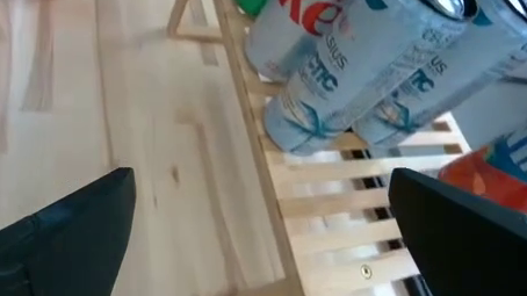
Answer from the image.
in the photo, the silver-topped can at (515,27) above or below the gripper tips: above
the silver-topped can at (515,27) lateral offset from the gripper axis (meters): right 0.156
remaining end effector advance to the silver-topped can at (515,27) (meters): 0.133
